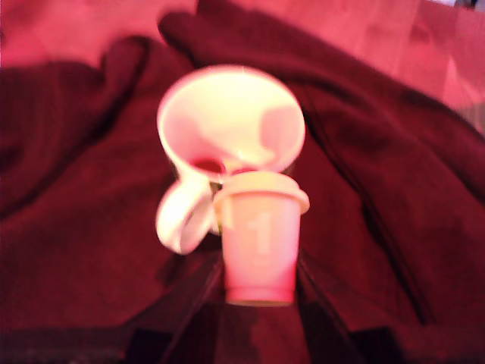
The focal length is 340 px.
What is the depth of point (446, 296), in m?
0.202
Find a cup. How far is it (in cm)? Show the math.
Location: (260, 206)
Edge pixels: (222, 238), (298, 238)
Size in the image = 298 − 222 = 76 px
Actual size ≈ 2.8 cm
Distance = focal length × actual size / size in the image = 340 × 2.8 / 76 = 12.5 cm
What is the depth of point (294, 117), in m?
0.200
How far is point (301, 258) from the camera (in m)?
0.119
